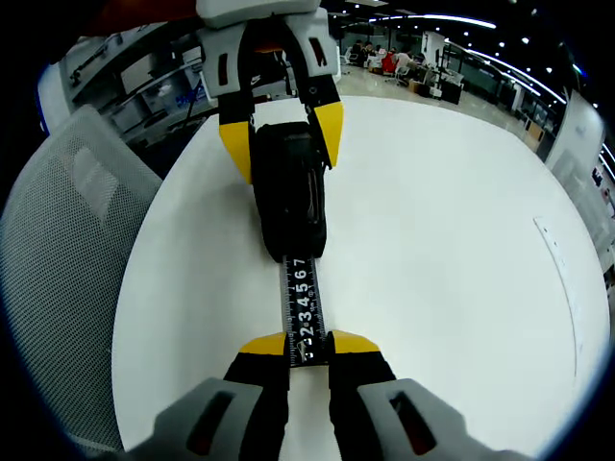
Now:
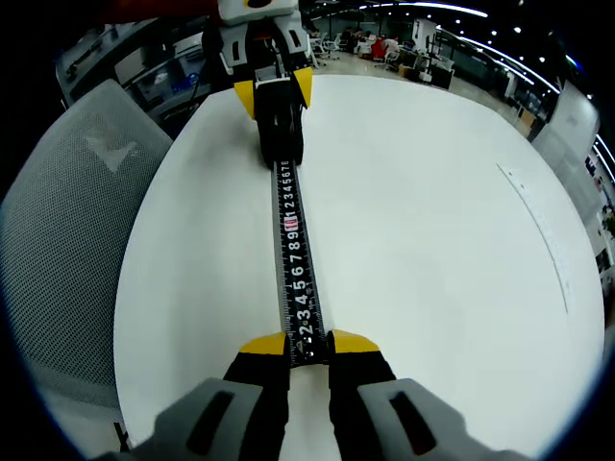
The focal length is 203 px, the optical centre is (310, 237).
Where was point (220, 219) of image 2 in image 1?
[215, 335]
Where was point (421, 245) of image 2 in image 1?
[459, 369]
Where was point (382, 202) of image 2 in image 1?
[425, 316]
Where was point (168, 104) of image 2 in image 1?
[174, 117]
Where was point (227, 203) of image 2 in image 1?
[222, 310]
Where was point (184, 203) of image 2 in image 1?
[169, 293]
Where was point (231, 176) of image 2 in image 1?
[225, 262]
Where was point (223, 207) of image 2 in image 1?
[217, 317]
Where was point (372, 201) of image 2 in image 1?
[413, 317]
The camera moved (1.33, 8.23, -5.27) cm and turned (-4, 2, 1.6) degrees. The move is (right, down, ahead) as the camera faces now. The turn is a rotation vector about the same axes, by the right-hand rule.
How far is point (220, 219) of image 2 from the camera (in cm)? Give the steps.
Match in image 1: (215, 335)
Lens distortion: too large to triangulate
Estimated depth ≈ 18.0 cm
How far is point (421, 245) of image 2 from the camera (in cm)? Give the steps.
Match in image 1: (459, 369)
Lens distortion: too large to triangulate
Estimated depth ≈ 16.0 cm
